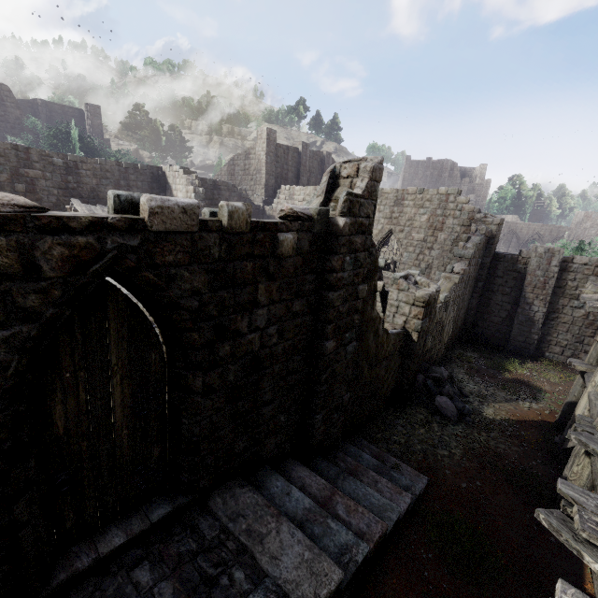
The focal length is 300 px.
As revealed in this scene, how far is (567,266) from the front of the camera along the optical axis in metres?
16.4

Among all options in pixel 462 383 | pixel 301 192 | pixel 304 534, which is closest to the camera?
pixel 304 534

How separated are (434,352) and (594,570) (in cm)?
1021

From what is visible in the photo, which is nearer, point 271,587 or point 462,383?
point 271,587

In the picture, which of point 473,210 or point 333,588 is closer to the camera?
point 333,588

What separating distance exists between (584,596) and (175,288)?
6.16 m

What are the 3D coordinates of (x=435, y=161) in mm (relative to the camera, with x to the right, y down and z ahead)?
(33506, -33735, 73188)

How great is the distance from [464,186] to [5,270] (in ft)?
286

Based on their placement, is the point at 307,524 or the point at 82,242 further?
the point at 307,524

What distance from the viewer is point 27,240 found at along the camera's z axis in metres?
2.58

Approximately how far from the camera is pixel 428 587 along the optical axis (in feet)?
18.1

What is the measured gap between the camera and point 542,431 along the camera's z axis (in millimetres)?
10570

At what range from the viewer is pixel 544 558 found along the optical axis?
6.25 meters

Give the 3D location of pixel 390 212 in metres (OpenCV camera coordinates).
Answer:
(6.33, -6.01, 20.78)

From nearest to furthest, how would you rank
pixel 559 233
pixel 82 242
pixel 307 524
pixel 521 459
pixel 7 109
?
1. pixel 82 242
2. pixel 307 524
3. pixel 521 459
4. pixel 7 109
5. pixel 559 233

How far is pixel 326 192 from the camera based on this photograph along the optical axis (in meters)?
6.66

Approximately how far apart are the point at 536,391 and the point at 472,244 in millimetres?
7488

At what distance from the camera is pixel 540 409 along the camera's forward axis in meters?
12.0

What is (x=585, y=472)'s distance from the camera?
6.73 m

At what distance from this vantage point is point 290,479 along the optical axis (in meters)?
6.25

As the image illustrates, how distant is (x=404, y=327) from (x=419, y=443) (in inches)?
149

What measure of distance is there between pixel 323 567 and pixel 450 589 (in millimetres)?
3103

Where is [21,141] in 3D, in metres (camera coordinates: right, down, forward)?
(-23.82, -13.53, 25.70)
